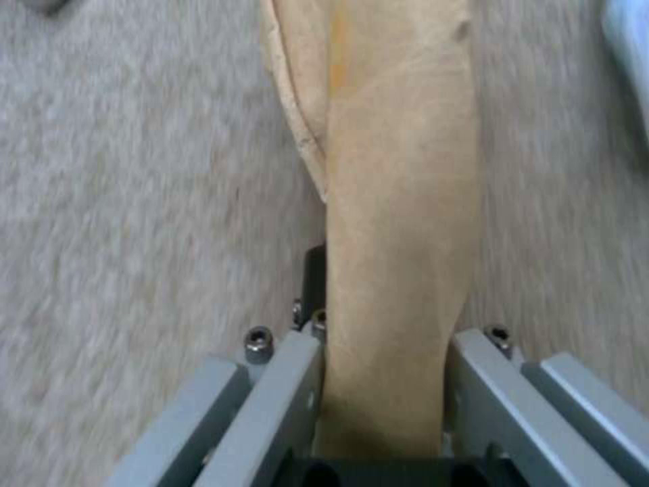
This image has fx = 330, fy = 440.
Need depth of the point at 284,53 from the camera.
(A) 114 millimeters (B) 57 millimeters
(A)
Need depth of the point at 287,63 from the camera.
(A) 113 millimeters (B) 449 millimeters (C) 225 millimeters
(A)
